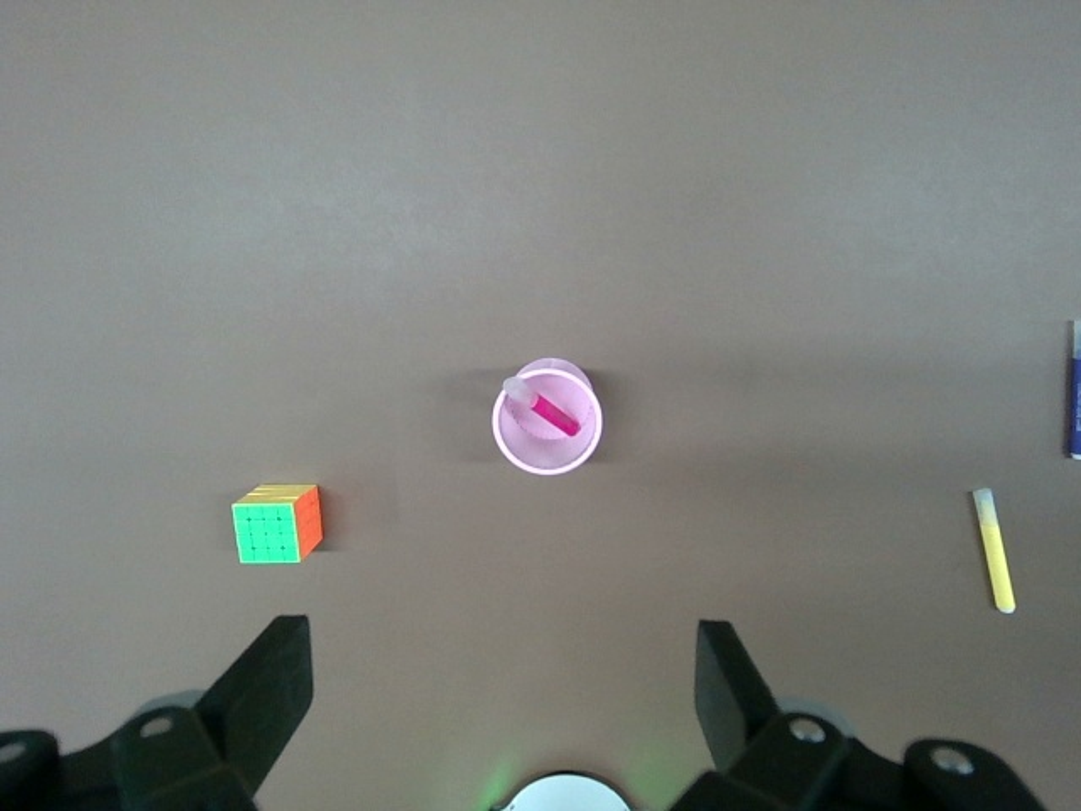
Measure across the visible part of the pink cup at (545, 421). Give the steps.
Physical size ≈ 9.7 cm
Edge pixels: (509, 458), (589, 378)
Size in pixels = √((589 − 509)² + (458 − 378)²) = 113 px
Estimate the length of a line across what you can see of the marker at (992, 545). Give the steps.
Physical size ≈ 12.9 cm
Edge pixels: (981, 488), (1007, 613)
Size in pixels = √((1007 − 981)² + (613 − 488)²) = 128 px
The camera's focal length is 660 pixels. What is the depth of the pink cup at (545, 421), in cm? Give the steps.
Depth = focal length × physical size ÷ size in pixels = 660 × 9.7 ÷ 113 = 56.7 cm
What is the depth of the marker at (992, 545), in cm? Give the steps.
Depth = focal length × physical size ÷ size in pixels = 660 × 12.9 ÷ 128 = 66.5 cm
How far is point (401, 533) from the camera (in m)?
0.671
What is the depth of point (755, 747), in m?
0.103
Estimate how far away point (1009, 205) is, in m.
0.582
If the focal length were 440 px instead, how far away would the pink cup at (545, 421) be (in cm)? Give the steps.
Depth = focal length × physical size ÷ size in pixels = 440 × 9.7 ÷ 113 = 37.8 cm
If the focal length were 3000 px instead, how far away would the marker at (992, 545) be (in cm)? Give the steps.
Depth = focal length × physical size ÷ size in pixels = 3000 × 12.9 ÷ 128 = 302.3 cm
